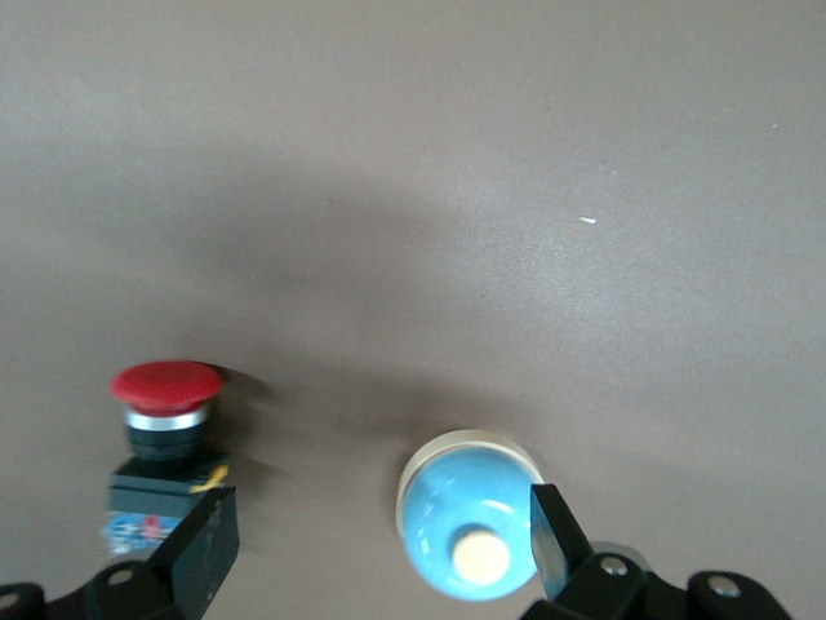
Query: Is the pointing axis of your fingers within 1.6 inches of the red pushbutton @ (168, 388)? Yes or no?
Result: No
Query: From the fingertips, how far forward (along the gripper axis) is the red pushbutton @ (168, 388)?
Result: 2.7 centimetres
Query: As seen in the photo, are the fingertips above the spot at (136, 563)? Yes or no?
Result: Yes
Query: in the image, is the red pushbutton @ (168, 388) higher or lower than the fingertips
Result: Higher
